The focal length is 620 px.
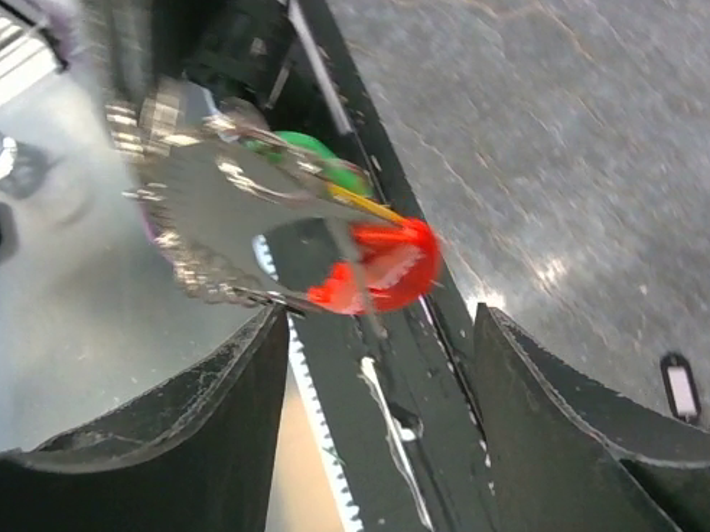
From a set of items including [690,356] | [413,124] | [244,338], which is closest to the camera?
[244,338]

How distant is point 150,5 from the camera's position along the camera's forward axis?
149 mm

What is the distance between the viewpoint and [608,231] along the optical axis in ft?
1.516

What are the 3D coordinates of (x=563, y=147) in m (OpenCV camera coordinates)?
(0.169, -0.096, 0.493)

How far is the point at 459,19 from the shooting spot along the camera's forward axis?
563 mm

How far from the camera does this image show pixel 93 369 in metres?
0.628

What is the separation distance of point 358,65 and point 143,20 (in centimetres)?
47.3

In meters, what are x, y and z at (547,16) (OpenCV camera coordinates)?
(0.169, -0.219, 0.528)

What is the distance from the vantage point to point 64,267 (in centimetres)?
68.2

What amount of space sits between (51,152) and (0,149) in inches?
2.51

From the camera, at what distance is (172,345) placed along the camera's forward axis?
1.956 feet

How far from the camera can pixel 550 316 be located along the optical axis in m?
0.464

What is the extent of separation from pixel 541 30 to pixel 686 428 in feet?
1.703

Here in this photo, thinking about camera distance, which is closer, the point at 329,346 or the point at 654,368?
the point at 654,368

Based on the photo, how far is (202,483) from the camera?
83 millimetres

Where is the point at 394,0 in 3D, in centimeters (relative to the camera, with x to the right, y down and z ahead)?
(3.9, -26.1, 60.0)

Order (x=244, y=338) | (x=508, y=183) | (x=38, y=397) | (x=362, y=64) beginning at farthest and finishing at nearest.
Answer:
(x=38, y=397), (x=362, y=64), (x=508, y=183), (x=244, y=338)

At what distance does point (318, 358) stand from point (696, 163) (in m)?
0.334

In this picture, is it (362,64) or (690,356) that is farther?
(362,64)

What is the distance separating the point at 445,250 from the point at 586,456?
0.448 m

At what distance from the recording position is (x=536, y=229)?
48.6 cm

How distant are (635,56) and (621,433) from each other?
0.495m
